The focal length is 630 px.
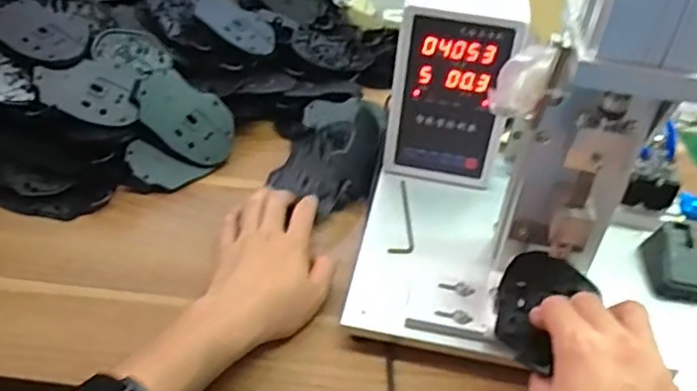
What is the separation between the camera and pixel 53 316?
51.0 centimetres

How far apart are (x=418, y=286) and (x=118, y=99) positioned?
366 mm

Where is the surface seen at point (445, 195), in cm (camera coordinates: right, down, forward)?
(9.6, 0.0, 62.2)

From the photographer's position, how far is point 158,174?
25.00 inches

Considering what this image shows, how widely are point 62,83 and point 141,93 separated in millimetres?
80

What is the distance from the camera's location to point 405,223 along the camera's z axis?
23.00 inches

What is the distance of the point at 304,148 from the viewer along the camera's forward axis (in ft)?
2.17

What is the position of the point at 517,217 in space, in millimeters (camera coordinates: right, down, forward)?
(130, 17, 482)

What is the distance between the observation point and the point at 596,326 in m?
0.37

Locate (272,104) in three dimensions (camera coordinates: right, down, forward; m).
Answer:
(-0.090, -0.107, 0.739)

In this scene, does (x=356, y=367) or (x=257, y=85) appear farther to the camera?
(x=257, y=85)

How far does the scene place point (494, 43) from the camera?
1.797ft

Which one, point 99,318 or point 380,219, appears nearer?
point 99,318

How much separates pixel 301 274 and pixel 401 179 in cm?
18.5

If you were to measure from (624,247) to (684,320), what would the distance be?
8.7cm

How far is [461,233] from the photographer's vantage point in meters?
0.57

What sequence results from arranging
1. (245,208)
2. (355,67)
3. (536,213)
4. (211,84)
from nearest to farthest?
1. (536,213)
2. (245,208)
3. (211,84)
4. (355,67)

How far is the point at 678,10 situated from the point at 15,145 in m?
0.58

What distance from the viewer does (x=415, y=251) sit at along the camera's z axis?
1.818 feet

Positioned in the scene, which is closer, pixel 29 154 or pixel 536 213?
pixel 536 213

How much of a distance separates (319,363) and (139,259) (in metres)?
0.20

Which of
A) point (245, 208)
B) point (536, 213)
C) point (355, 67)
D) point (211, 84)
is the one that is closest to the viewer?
point (536, 213)

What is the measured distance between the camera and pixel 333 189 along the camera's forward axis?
24.58 inches
